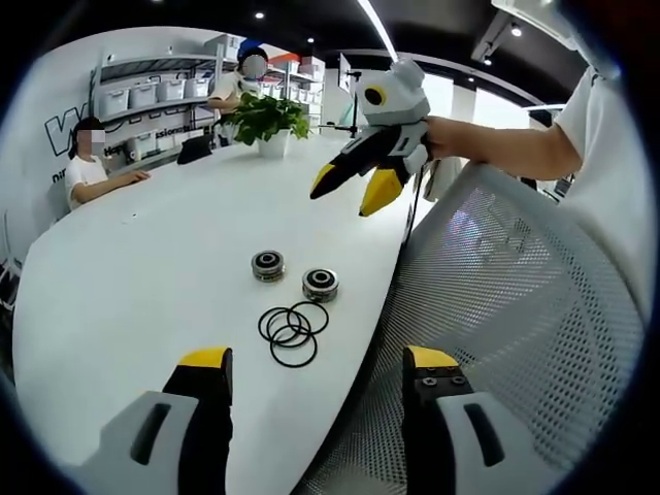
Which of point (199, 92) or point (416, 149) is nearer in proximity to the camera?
point (416, 149)

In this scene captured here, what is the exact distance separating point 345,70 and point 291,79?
249.4 cm

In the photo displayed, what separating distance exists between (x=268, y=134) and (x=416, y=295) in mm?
834

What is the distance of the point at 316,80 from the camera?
361.6 cm

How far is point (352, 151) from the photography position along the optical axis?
9.38 inches

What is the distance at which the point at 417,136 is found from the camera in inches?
7.42

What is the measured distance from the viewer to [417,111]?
7.35 inches

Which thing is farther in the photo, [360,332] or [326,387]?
[360,332]

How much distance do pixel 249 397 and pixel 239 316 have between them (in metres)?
0.092

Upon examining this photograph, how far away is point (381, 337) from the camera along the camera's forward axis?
8.97 inches

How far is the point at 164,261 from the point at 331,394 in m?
0.299

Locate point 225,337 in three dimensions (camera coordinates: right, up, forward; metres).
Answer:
(-0.102, -0.087, 0.190)

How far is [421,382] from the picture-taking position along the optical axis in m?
0.071

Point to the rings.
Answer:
(292,331)

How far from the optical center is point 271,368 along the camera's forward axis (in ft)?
0.562

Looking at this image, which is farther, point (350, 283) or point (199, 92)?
point (199, 92)

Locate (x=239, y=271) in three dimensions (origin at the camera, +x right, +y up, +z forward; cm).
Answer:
(-11.5, -2.7, 27.1)

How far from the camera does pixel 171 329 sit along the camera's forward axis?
182 millimetres
